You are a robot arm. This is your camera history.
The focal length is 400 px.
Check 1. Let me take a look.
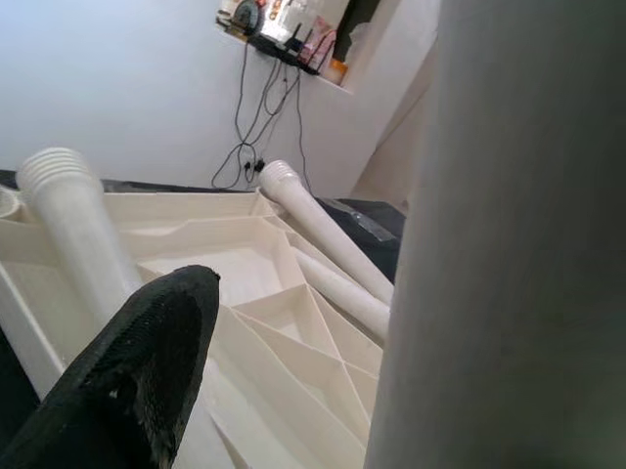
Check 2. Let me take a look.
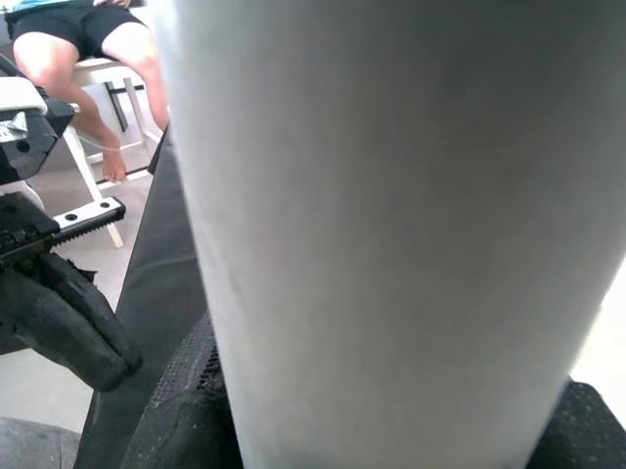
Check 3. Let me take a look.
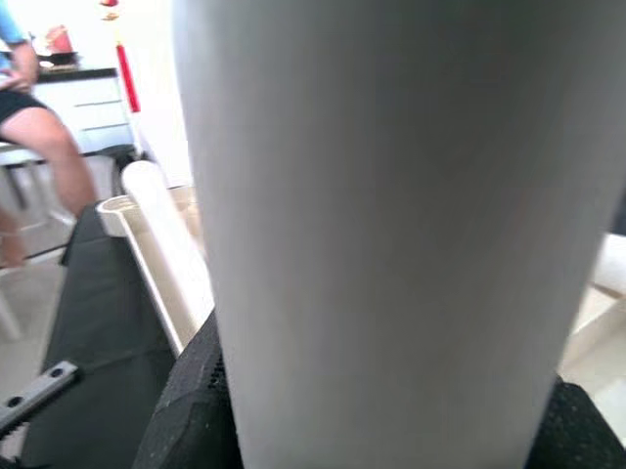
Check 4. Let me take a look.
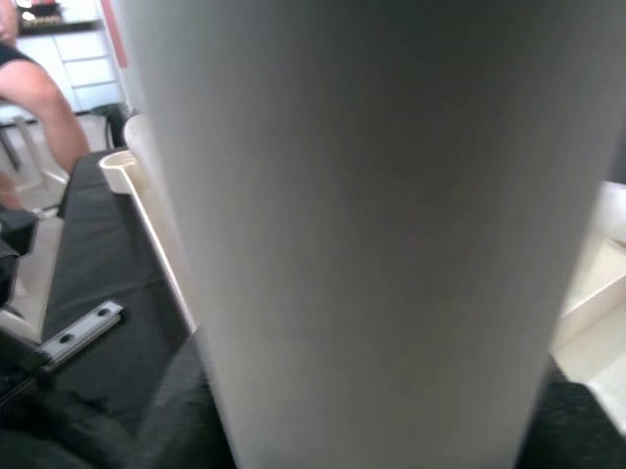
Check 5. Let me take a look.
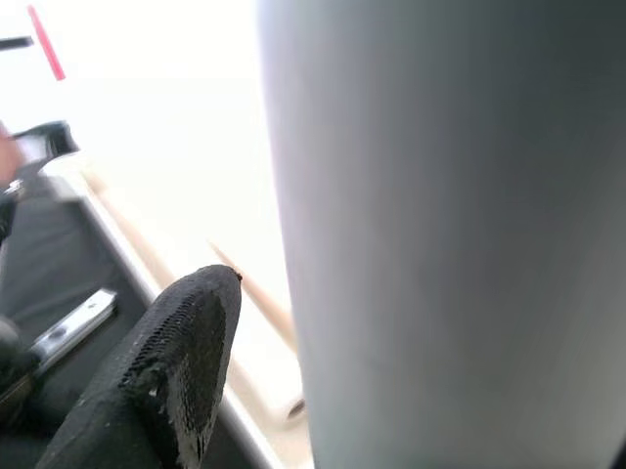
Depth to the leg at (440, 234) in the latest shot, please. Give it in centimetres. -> 3.7 cm
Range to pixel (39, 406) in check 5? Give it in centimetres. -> 20.8 cm
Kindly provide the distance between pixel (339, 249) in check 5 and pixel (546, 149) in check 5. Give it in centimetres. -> 2.2 cm
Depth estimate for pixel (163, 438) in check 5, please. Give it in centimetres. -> 6.2 cm
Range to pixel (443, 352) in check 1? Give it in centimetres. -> 7.1 cm
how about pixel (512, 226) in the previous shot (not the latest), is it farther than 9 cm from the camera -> nope
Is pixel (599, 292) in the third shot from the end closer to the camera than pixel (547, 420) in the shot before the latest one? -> nope
